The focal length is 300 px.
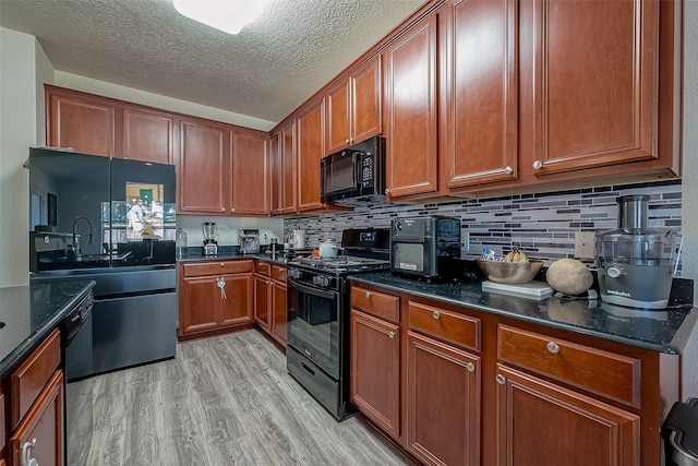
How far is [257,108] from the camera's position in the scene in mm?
3553

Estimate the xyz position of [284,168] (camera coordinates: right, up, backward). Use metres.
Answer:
(-0.72, 0.72, -3.38)

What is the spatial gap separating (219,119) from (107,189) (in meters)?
1.63

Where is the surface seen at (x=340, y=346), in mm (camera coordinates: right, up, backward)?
(-49, -683, -1829)

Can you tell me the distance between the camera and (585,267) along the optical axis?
3.94 feet

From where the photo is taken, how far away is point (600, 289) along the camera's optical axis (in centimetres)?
113

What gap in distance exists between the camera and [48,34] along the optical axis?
2.21 metres

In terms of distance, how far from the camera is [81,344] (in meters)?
2.26

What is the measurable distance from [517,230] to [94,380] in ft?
10.3

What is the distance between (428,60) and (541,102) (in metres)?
0.72

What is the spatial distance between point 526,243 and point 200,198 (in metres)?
3.09

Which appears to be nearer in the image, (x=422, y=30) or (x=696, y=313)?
(x=696, y=313)

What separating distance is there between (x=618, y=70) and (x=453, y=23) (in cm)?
85

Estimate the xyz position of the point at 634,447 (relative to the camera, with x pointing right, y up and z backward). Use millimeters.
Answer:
(732, -551, -779)

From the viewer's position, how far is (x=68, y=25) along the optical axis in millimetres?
2113

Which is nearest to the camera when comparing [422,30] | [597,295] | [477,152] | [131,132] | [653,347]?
[653,347]

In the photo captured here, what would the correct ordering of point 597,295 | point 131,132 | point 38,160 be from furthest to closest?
point 131,132, point 38,160, point 597,295

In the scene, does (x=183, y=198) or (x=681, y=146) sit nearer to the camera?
(x=681, y=146)

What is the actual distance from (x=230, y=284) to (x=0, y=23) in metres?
2.56

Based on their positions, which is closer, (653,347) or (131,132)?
(653,347)

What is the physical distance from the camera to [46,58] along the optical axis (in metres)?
2.50

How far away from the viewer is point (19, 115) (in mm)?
2223

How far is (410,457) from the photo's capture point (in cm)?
151
